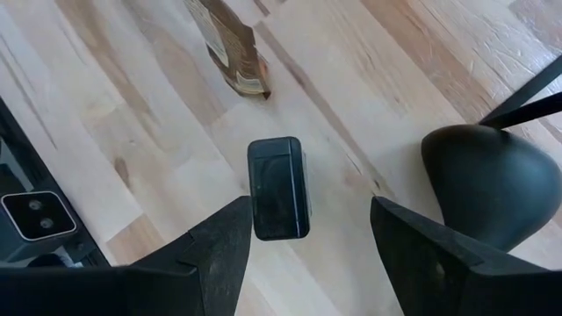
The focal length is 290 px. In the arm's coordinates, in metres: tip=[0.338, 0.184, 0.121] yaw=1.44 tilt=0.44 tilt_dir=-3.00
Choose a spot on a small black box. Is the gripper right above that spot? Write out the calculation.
Small black box: at (278, 186)
Where the gripper would land: (319, 192)
Error right in the picture ≈ -0.021 m
Error up in the picture ≈ 0.006 m
Picture right, in the arm's axes = (cos(yaw), sin(yaw)) = (cos(1.44), sin(1.44)) = (0.130, 0.991)
Picture up, in the arm's axes = (-sin(yaw), cos(yaw)) = (-0.991, 0.130)
Move = error right × picture right + error up × picture up = -0.021 × (0.130, 0.991) + 0.006 × (-0.991, 0.130) = (-0.009, -0.020) m
Target = tip + move = (0.338, 0.184) + (-0.009, -0.020) = (0.329, 0.164) m
Distance to move = √((-0.009)² + (-0.020)²) = 0.022 m
Lined up (within 0.02 m)? 0.022 ≥ 0.02, so no
